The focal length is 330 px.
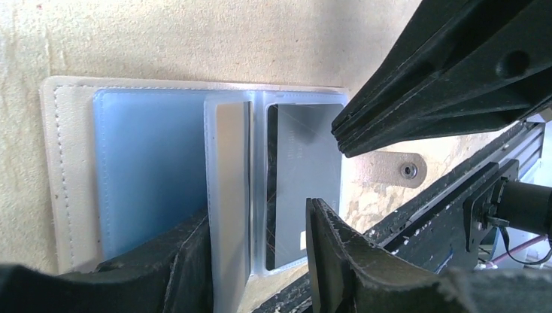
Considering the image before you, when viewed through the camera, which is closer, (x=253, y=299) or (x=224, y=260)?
(x=224, y=260)

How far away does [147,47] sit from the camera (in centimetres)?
12.5

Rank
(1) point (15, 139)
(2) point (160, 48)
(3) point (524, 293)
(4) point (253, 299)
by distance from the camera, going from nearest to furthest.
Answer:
1. (3) point (524, 293)
2. (1) point (15, 139)
3. (2) point (160, 48)
4. (4) point (253, 299)

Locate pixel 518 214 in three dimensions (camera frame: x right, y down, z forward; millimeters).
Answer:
(309, 74, 403)

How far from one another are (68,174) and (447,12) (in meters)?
0.143

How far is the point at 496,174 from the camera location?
0.447 meters

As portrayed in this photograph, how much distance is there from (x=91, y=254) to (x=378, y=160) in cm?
17.1

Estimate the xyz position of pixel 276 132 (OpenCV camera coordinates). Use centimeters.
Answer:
(0.0, -1.2, 15.8)

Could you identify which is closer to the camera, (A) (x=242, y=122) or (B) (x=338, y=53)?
(A) (x=242, y=122)

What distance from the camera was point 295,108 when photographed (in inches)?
6.44

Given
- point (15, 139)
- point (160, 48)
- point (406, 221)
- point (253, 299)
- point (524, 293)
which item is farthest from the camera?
point (406, 221)

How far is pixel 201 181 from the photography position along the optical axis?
14.4 centimetres

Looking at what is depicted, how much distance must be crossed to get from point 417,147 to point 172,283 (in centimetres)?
26.2

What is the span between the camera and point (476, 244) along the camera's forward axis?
0.408 metres

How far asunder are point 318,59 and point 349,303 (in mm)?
146

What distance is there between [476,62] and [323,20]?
0.337 feet

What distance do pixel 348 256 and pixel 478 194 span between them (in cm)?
39.0

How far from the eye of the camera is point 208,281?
0.112m

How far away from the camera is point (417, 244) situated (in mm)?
311

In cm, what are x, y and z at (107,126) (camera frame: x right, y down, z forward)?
(-6.1, -1.1, 11.8)

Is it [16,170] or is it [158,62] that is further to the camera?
[158,62]

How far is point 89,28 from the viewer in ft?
0.365

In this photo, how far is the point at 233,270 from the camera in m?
0.130
